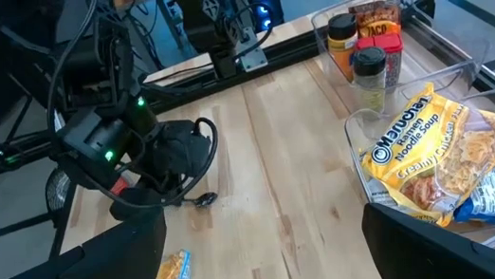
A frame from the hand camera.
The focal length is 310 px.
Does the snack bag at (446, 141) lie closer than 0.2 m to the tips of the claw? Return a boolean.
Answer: False
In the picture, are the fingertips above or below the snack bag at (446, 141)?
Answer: Below
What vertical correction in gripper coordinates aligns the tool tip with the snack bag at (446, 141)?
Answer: Down 0.032 m
